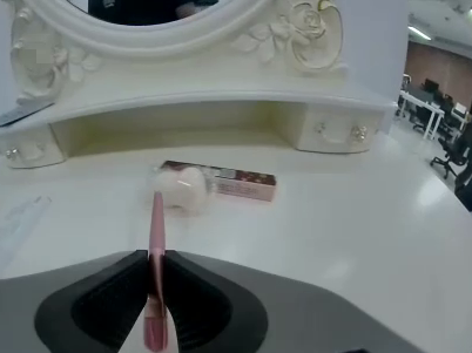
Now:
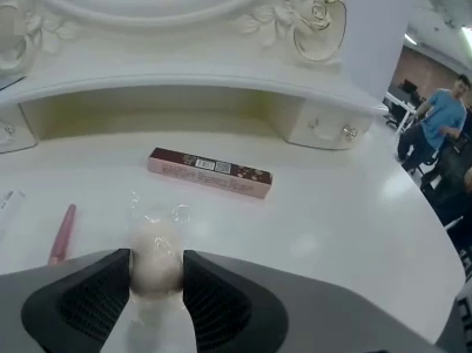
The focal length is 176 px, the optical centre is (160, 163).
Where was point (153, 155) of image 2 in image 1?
[164, 166]
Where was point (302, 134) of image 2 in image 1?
[310, 140]
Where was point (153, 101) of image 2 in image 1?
[168, 121]
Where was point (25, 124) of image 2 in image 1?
[54, 142]
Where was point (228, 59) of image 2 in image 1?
[233, 77]
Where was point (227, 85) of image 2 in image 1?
[228, 99]
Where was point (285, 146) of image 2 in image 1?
[296, 153]
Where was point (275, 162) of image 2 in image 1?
[284, 168]
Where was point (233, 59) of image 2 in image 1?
[238, 76]
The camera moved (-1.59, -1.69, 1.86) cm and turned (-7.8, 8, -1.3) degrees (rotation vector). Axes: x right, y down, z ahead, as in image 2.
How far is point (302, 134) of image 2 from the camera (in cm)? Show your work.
Same point in image 1: (310, 140)
Lens distortion: too large to triangulate
Depth ≈ 21.5 cm
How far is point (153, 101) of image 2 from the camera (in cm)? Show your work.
Same point in image 1: (168, 121)
Lens distortion: small
Without the rotation = (168, 121) rotated by (7.8, -8, 1.3) degrees = (144, 94)
Shift in x = 144 - 153 = -9 px, too small to triangulate
Depth ≈ 30.0 cm
